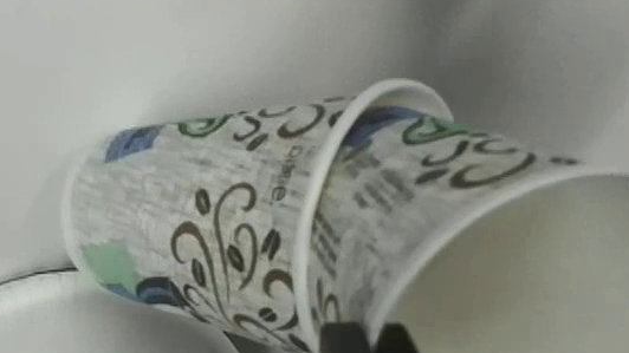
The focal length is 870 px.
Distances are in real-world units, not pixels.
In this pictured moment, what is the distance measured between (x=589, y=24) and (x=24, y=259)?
0.802 feet

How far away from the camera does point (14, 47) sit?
30.8cm

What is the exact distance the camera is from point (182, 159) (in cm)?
26.1

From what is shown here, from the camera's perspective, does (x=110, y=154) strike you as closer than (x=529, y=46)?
Yes

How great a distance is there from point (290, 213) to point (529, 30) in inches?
7.56

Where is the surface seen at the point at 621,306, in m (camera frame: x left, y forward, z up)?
(-0.072, 0.213, -0.031)

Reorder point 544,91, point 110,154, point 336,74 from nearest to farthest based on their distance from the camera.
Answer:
point 110,154 → point 336,74 → point 544,91

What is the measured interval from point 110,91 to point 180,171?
79mm

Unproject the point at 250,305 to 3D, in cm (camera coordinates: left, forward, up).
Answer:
(1.7, 22.4, -3.4)

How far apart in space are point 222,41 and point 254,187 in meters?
0.119

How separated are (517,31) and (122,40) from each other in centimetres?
15.6

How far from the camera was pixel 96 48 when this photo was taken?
316 mm

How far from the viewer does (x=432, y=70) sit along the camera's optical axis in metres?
0.358

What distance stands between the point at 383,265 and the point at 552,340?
74 mm

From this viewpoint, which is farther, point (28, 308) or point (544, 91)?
point (544, 91)

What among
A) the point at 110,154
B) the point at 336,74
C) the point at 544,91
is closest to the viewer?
the point at 110,154

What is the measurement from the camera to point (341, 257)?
7.48 inches

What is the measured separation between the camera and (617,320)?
0.214m

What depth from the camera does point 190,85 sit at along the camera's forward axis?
1.083ft

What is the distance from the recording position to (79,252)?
1.038 ft

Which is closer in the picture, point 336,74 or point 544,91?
point 336,74

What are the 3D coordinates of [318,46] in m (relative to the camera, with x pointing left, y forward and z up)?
(-0.001, 0.341, 0.049)

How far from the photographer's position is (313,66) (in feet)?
1.124
